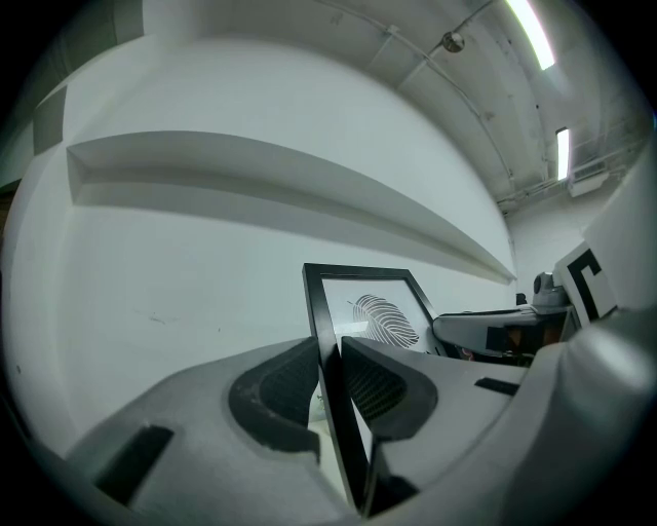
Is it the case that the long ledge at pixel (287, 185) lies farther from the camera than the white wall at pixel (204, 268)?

yes

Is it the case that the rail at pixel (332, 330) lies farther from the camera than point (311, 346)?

yes

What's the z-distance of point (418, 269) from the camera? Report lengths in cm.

Roughly 67.1 centimeters.

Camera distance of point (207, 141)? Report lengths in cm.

26.5 centimeters.

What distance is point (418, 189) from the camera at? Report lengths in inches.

Maybe 20.4 inches.

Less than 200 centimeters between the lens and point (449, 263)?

yes

